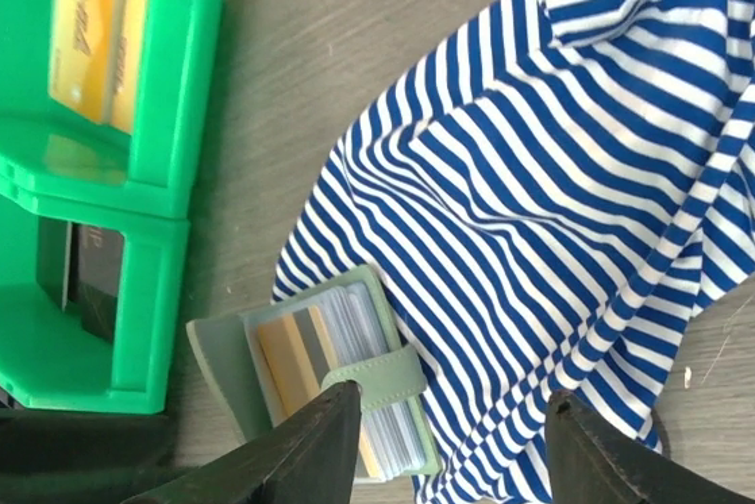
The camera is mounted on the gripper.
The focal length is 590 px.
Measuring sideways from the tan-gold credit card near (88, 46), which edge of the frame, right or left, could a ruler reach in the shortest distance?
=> left
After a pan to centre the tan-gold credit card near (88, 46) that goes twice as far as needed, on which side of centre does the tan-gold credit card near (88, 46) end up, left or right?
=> right
